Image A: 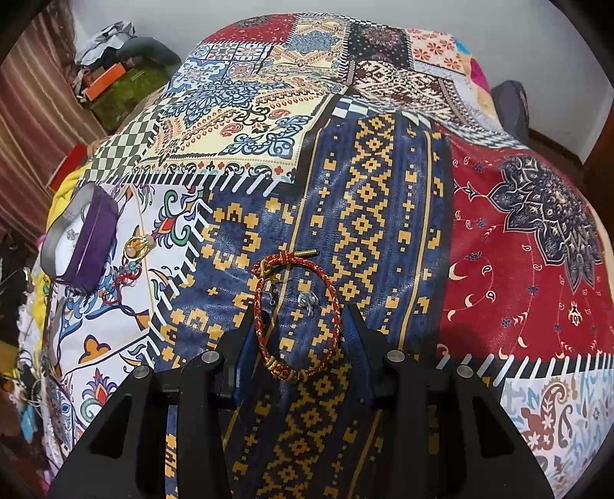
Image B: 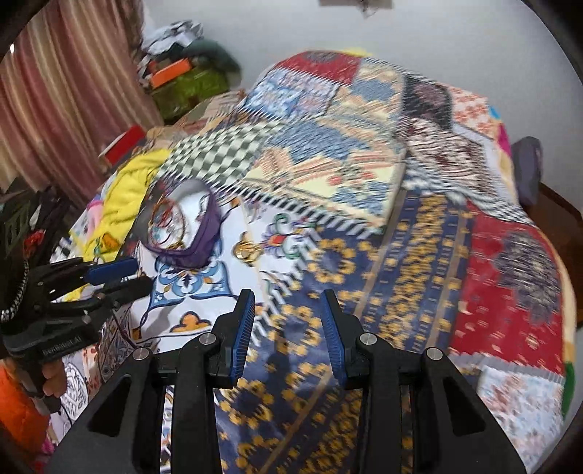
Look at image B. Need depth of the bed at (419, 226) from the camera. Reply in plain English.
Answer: The bed at (419, 226) lies at roughly 18 centimeters from the camera.
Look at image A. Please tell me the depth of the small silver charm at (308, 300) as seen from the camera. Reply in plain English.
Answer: Measured from the camera, the small silver charm at (308, 300) is 12 centimeters away.
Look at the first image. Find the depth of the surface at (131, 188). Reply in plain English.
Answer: The surface at (131, 188) is at a depth of 17 centimeters.
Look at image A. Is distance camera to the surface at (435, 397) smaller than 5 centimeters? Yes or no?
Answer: no
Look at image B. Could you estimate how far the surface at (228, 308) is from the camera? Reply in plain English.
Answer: Along the camera's viewing axis, the surface at (228, 308) is 19 centimeters out.
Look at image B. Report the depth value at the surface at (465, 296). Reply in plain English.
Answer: The image puts the surface at (465, 296) at a depth of 15 centimeters.
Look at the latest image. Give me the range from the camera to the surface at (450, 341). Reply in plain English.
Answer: Along the camera's viewing axis, the surface at (450, 341) is 13 centimeters out.
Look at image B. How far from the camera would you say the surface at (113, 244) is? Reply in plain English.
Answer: The camera's distance to the surface at (113, 244) comes out to 39 centimeters.
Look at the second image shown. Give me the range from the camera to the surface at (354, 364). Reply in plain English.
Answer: The z-distance from the camera to the surface at (354, 364) is 7 centimeters.
